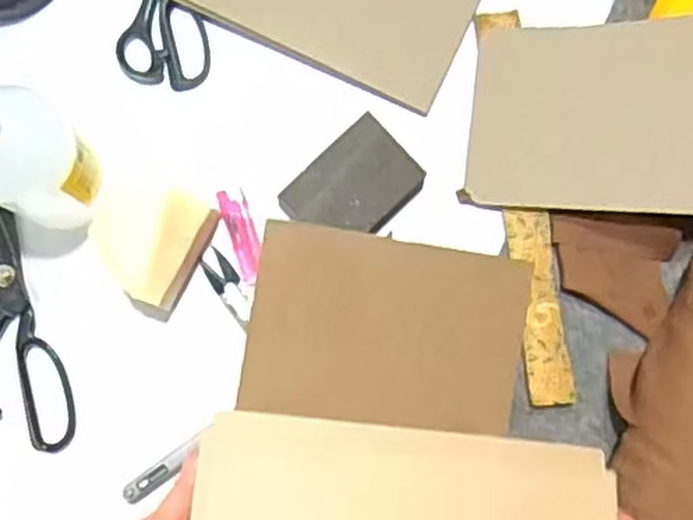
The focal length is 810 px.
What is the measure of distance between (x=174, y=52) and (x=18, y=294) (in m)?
0.221

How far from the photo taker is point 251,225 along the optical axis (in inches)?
24.57

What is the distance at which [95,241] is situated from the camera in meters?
0.614

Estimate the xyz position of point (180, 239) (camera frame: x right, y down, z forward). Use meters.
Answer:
(-0.118, -0.015, 0.576)

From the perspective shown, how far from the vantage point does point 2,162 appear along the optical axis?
1.760 feet

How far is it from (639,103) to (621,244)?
0.107 metres

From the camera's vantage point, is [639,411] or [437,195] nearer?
[639,411]

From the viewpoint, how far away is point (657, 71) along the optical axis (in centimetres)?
61.1

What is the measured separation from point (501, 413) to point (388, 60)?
0.949 ft

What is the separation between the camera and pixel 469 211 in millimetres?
635

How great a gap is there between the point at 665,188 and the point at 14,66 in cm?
50.3

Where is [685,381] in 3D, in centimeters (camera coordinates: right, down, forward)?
(22.7, 8.1, 54.5)

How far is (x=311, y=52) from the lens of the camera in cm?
64.7

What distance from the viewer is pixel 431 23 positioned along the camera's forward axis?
0.643 meters

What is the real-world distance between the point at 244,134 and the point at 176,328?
6.29 inches

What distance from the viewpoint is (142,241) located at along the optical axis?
614 mm

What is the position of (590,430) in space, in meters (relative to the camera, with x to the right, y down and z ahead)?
(0.186, 0.130, 0.619)

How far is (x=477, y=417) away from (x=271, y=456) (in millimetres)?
232

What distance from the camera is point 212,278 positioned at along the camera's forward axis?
24.56 inches
